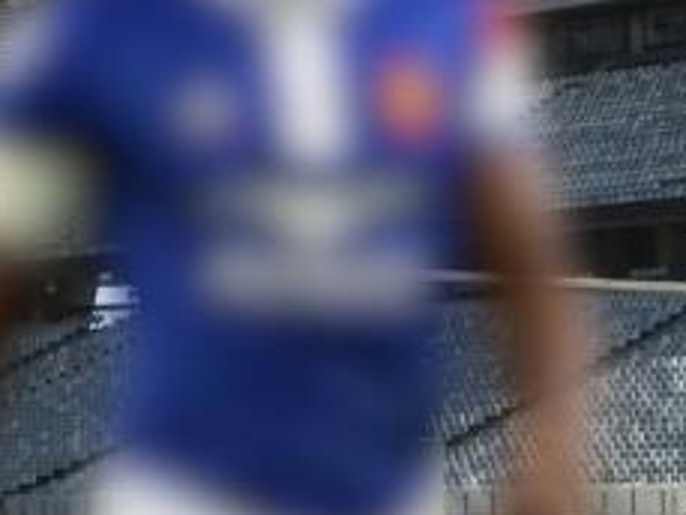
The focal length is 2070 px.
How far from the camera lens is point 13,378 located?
52646 mm

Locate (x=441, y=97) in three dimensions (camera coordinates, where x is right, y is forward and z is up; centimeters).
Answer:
(10, 213, 17)

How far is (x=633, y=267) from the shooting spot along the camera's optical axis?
4979 cm

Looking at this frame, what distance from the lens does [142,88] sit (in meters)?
2.05

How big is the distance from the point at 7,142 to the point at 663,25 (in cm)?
5246

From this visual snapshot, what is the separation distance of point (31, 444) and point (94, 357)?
3.88 m

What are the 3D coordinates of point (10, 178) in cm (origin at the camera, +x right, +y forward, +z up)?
(-32, 206, 8)

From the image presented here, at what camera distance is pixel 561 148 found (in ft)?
166

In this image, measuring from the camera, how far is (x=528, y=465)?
7.54ft

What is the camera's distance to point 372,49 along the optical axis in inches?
83.0

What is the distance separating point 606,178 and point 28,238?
46.5 metres

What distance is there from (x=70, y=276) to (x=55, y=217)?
54.0 metres

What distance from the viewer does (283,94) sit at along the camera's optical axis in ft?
6.80

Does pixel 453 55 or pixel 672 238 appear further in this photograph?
pixel 672 238

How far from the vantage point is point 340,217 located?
6.74 feet

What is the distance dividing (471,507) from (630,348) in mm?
7811

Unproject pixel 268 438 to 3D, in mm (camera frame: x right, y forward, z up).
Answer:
(-71, 2010, -175)

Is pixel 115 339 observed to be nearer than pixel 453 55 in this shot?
No

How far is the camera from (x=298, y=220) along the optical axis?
204 cm

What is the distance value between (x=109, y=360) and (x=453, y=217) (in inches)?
1930
